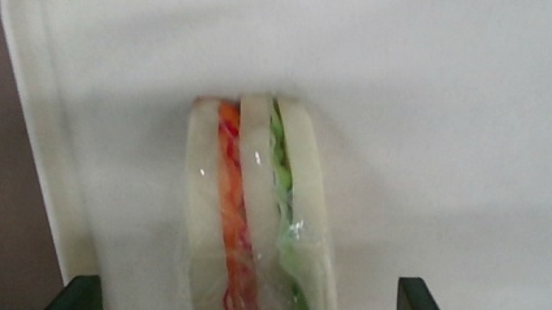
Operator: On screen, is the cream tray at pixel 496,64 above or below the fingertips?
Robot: Above.
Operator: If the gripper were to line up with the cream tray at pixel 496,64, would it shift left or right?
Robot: Right.
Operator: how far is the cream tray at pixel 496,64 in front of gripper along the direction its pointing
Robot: 2 inches.
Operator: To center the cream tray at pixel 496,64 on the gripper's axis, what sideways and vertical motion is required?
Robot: Right by 4 inches, up by 3 inches.
